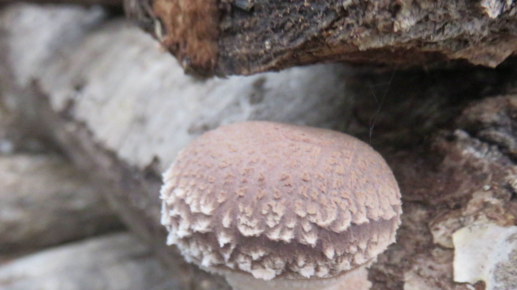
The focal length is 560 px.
1. Distance from camera to point (418, 102) minus distance to point (241, 196): what is it?
3.9 cm
2. Need depth of the mushroom cap near (279, 201) from the camera.
10.7 cm
3. Distance between point (373, 25) and the mushroom cap near (279, 201) please
3.9 cm
4. Less than 5 cm from the camera: is that where point (271, 256) is? (yes/no)
no
5. How far back from the lens is point (373, 25)?
10.8 cm
